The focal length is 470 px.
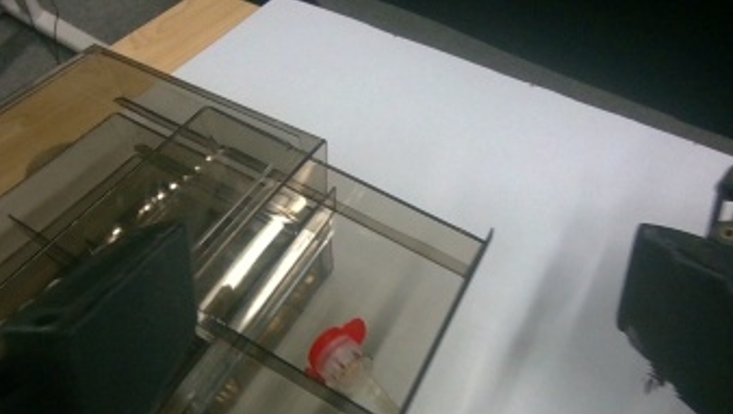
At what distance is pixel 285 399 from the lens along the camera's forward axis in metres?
0.23

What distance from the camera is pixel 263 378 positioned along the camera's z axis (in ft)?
0.77

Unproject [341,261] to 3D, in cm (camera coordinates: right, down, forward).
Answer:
(-1.5, 3.2, 27.9)

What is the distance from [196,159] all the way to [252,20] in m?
0.23

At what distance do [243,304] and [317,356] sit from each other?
1.82 inches

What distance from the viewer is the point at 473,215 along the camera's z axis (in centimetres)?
30.4

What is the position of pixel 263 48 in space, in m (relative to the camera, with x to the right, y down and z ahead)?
(-0.087, -0.134, 0.403)

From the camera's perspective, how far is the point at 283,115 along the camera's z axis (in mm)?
354

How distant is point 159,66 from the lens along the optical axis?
0.41m

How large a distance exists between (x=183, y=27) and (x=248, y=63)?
10.8 cm

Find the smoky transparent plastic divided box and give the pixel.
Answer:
(415, 235)

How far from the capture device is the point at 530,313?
0.863ft

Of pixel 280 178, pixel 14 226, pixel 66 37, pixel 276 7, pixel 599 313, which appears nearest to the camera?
pixel 280 178

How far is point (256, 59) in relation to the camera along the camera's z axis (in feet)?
1.29

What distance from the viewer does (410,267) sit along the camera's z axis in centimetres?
27.8

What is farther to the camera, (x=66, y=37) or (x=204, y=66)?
(x=66, y=37)

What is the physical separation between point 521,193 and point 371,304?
0.429ft

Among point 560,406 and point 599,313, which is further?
point 599,313
